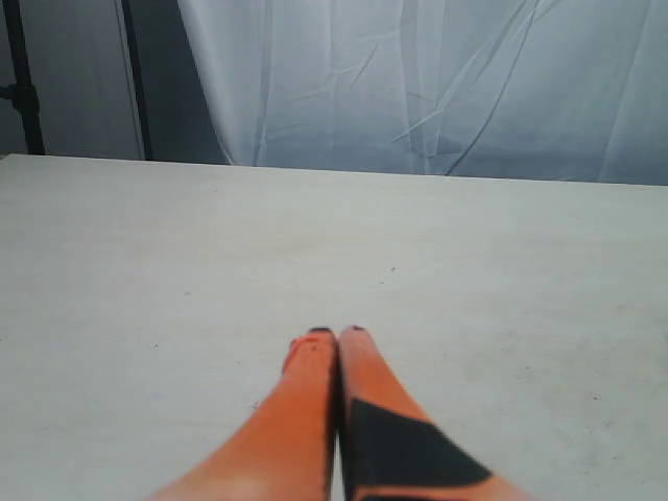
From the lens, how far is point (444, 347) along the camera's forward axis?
0.398m

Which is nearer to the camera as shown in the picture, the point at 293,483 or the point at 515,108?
the point at 293,483

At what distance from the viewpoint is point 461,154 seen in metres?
0.773

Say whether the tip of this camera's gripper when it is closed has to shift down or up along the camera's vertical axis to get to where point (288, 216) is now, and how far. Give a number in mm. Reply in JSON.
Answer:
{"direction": "up", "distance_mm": 44}

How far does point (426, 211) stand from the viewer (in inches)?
23.55

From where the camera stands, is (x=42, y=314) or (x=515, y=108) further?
(x=515, y=108)

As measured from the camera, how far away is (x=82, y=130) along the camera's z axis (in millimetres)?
1083

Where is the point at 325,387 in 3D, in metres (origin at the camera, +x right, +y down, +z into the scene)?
(-0.001, 0.028, 0.089)

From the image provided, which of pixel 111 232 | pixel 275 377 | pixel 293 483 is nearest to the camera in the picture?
pixel 293 483

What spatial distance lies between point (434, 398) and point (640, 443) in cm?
12.9

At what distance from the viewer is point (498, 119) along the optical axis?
0.742m

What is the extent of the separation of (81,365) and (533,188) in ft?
1.815

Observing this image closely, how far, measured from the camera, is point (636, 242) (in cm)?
55.6

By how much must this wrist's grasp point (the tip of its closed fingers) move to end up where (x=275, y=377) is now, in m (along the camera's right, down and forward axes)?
(-0.042, 0.074, 0.242)

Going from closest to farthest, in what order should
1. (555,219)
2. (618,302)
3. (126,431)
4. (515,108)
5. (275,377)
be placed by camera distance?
1. (126,431)
2. (275,377)
3. (618,302)
4. (555,219)
5. (515,108)

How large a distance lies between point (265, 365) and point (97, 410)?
0.111m

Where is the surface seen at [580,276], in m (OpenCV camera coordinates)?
(0.238, 0.047, 0.495)

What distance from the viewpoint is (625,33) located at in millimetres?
674

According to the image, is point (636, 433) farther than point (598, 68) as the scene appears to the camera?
No

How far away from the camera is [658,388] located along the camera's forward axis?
37.0 cm

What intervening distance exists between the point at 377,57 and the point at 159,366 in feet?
1.674

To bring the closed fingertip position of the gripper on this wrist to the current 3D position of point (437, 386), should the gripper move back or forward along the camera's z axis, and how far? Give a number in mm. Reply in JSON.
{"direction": "forward", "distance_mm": 241}

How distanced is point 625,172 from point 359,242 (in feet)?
1.597

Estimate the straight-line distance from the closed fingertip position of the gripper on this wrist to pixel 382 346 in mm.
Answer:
284

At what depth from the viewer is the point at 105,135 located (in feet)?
3.578

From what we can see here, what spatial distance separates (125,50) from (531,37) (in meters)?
0.742

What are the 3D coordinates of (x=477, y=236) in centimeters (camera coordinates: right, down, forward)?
(15.6, 1.0, 55.2)
